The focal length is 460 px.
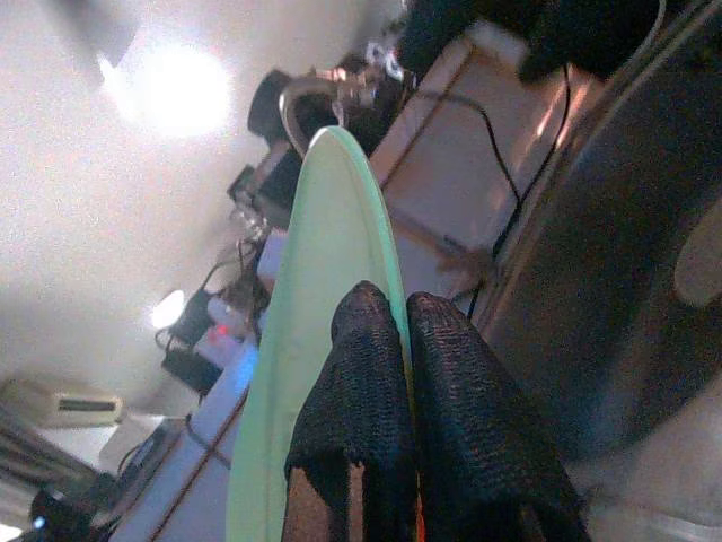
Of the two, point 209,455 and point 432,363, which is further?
point 209,455

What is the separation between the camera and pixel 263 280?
0.599 m

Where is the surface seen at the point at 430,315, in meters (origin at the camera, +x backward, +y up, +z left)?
(-0.082, -0.008, -0.012)

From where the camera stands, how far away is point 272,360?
0.230m

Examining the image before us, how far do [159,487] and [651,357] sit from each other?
552 mm

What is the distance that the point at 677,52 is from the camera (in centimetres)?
46.9

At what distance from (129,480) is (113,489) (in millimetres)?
17

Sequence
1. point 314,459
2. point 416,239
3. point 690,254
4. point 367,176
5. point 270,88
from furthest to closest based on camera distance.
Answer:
point 270,88, point 416,239, point 690,254, point 367,176, point 314,459

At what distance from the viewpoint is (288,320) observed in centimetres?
22.2

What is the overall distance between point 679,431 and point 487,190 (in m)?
0.536

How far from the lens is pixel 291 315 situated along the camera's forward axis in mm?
219

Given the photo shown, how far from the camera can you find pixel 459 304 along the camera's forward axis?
23.83 inches

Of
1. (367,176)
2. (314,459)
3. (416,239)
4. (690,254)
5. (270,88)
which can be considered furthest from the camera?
(270,88)

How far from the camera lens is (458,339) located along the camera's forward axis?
7.5 centimetres

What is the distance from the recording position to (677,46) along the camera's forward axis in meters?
0.466

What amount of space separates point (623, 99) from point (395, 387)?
597 mm

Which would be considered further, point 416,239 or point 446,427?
point 416,239

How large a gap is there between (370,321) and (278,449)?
14.8 cm

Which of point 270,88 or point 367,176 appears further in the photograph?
point 270,88

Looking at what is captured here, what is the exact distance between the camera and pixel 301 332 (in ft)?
0.688

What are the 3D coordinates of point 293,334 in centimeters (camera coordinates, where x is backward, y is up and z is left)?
(-21.5, -2.9, 3.3)

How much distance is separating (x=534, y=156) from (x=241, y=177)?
1.614 feet

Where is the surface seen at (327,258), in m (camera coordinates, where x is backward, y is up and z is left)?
(-0.189, 0.006, 0.015)
